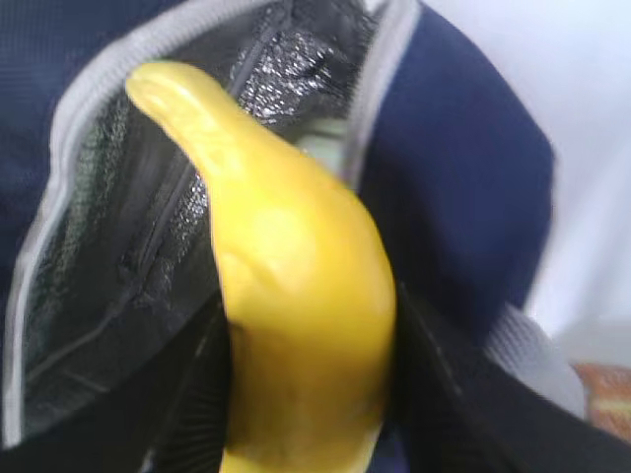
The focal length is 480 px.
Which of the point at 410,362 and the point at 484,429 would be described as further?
the point at 410,362

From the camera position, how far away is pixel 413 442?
0.098m

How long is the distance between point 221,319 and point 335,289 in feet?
0.086

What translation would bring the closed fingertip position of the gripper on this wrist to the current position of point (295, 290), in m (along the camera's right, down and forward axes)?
(-0.003, -0.012, -0.033)

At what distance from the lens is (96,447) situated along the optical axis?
0.060 metres

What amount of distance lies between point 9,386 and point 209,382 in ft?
0.449

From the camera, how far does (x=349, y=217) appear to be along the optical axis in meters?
0.094

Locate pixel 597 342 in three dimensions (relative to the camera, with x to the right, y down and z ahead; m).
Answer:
(0.146, 0.065, 0.255)

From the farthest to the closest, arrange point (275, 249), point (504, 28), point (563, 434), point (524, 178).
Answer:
1. point (504, 28)
2. point (524, 178)
3. point (275, 249)
4. point (563, 434)

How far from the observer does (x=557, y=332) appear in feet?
0.861

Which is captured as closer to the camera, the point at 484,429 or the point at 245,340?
the point at 484,429

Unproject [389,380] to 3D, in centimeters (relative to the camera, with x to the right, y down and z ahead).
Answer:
(1.5, 3.4, 10.3)

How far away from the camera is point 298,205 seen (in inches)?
3.56

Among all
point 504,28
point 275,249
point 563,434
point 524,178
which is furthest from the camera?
point 504,28

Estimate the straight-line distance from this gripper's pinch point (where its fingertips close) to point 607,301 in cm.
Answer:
20.7

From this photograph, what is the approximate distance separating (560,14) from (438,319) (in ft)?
0.891

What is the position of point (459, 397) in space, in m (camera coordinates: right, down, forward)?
(0.021, 0.027, 0.073)

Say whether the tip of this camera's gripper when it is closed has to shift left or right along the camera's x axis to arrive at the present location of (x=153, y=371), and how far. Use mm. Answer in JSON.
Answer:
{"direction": "left", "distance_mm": 26}

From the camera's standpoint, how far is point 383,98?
113mm

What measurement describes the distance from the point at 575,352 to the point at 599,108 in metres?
0.136

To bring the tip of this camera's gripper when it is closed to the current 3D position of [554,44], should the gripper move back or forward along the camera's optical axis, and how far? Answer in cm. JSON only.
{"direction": "forward", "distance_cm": 17.2}

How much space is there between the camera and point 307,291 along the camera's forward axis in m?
0.088

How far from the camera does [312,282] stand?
3.49 inches

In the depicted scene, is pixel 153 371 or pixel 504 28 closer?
pixel 153 371

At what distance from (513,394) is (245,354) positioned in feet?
0.159

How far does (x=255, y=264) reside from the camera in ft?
0.296

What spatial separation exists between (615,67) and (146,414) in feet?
1.006
